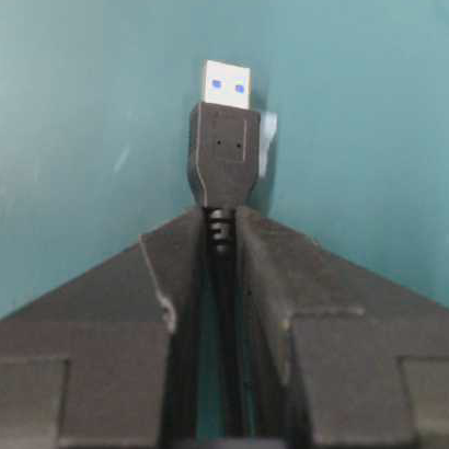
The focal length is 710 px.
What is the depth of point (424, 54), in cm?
17.5
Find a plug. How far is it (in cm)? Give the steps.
Pixel: (223, 145)
Endpoints: (190, 134), (258, 136)
Span in the image = √((258 - 190)² + (136 - 134)²) = 68 px
Physical span ≈ 1.6 cm
Depth = focal length × physical span / span in the image = 710 × 1.6 / 68 = 16.7 cm
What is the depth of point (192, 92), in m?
0.166
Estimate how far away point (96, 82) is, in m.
0.164
